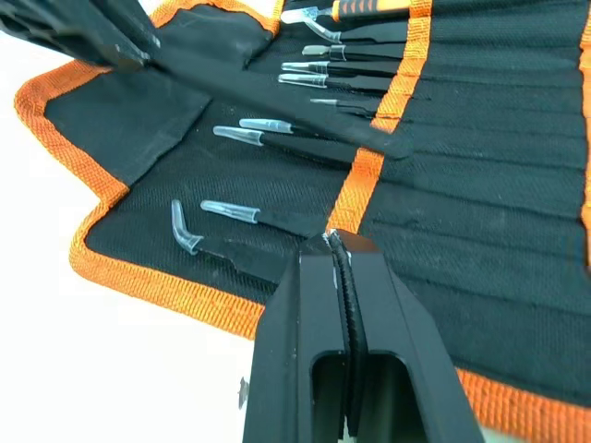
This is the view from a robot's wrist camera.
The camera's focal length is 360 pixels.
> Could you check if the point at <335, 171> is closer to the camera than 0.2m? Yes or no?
Yes
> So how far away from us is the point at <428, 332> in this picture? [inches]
2.5in or so.
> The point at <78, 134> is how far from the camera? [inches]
5.6in, roughly.
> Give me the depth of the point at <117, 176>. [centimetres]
Around 14.0cm.
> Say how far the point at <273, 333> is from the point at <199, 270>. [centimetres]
Best guess: 5.6cm.
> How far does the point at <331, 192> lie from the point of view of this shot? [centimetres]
Approximately 12.0cm.
